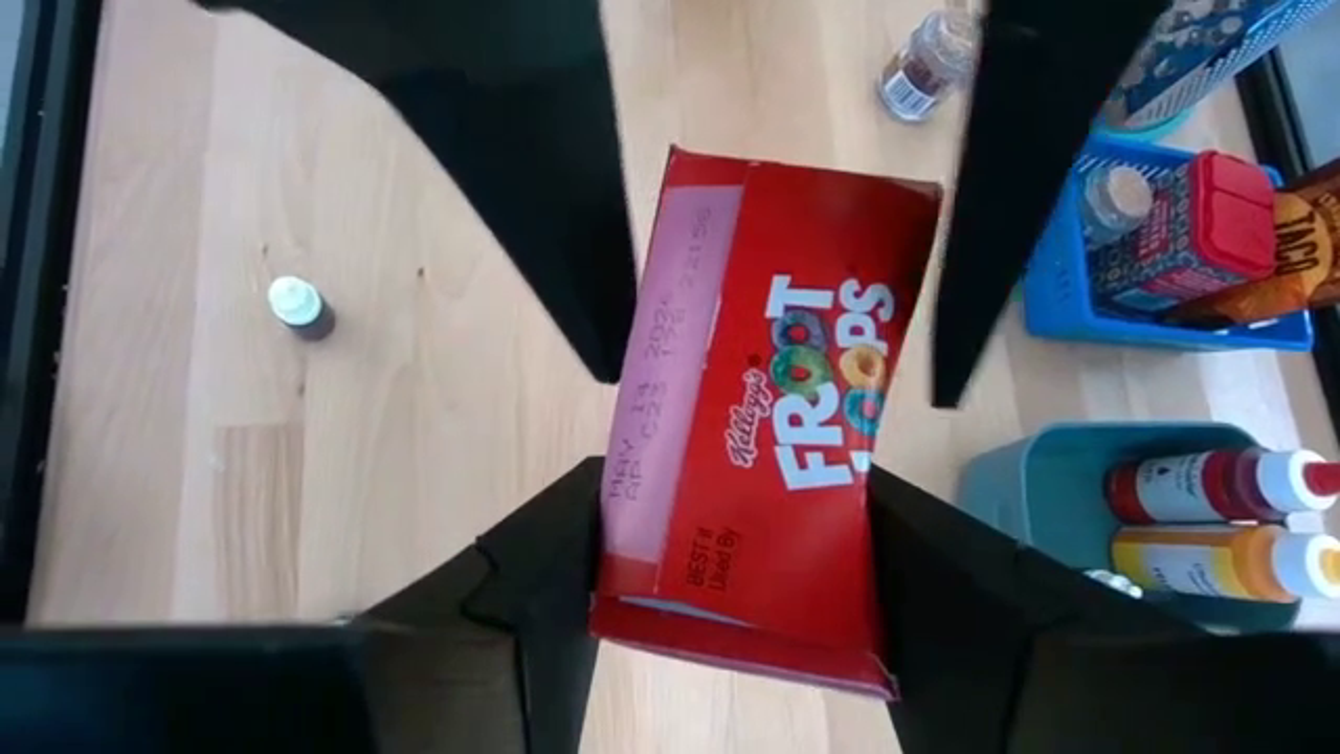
Operator: Looking at the picture, would you say the small bottle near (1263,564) is left or right of the red cereal carton near (788,258)?
Robot: Right
Operator: Hey, can you tell me if the red cereal carton near (788,258) is narrower than 0.02 meters? Return a boolean.
Robot: False
Operator: In the image, is the small bottle down or up with respect to the red cereal carton near (788,258)?
Robot: Down
Operator: In camera depth, does carrying the red cereal carton near (788,258) to the small bottle take it farther from the lens or closer to the lens?
Robot: Farther
